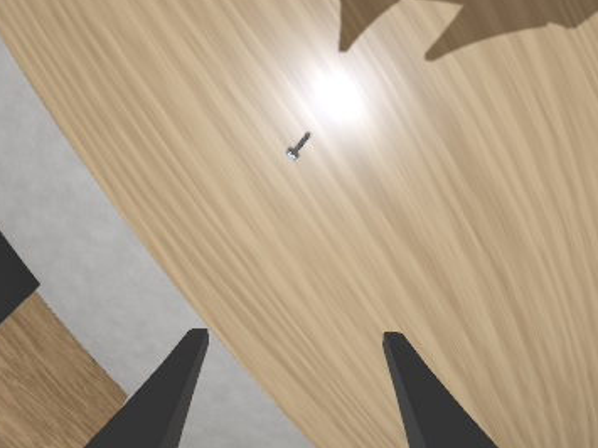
How far would I have to move to get from the bolt at (295,150) to pixel (147,312) in a straight line? In mm, please. Return JSON. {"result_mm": 1104}
Could you estimate how far the bolt at (295,150) is from the camera? In mm, please. Return JSON. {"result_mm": 401}
Along the viewing direction, how far away is pixel (182,280)? In mm, please. Return JSON. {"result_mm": 486}
Pixel (118,152) to pixel (507,100), how far? In mm, please. Return JSON. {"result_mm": 372}
How far apart are pixel (182,280) and pixel (71,336) in real space, point to point? In mm, please. Return JSON. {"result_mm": 1207}
Of pixel (118,152) and pixel (147,312), which is a longer way from the camera? Return JSON. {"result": "pixel (147,312)"}
